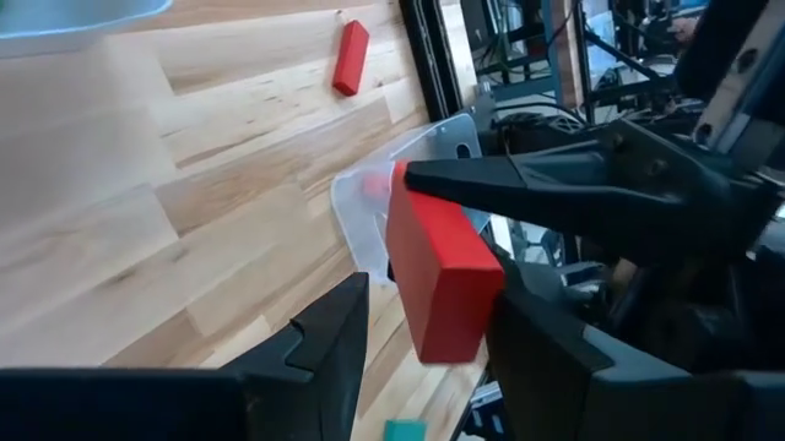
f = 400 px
(1) What is the depth value of the red block near (448, 271)? No need to be exact. Tell me briefly.
Solution: Close to 9 cm.
